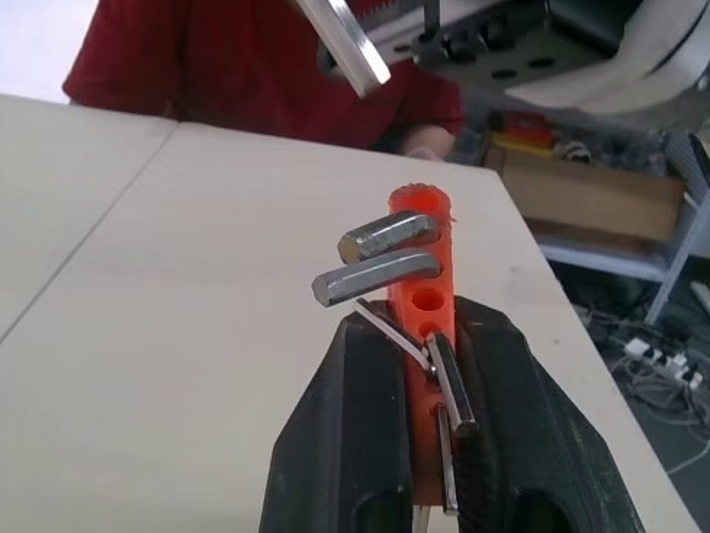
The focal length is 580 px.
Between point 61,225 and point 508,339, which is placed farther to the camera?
point 61,225

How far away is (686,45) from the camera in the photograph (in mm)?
144

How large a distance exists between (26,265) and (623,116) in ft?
1.243

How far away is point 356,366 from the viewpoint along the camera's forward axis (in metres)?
0.072

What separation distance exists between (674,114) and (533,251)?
1.239 ft

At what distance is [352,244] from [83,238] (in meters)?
0.404

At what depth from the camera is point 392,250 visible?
8.4 centimetres

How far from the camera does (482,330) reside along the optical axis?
0.081m

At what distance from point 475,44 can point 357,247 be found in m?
0.070

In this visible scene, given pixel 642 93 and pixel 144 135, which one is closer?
pixel 642 93

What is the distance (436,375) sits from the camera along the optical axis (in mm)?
74

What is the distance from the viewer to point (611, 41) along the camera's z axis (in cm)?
13.1

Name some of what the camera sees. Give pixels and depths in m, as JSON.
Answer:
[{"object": "hex key holder", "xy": [418, 292], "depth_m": 0.084}]

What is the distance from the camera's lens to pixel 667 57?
0.468 feet

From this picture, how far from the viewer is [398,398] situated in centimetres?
6.7

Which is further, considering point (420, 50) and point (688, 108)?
point (688, 108)

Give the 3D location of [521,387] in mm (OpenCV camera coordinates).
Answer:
(21, 15, 70)

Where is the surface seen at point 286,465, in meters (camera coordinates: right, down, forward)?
(-0.008, 0.022, 0.063)
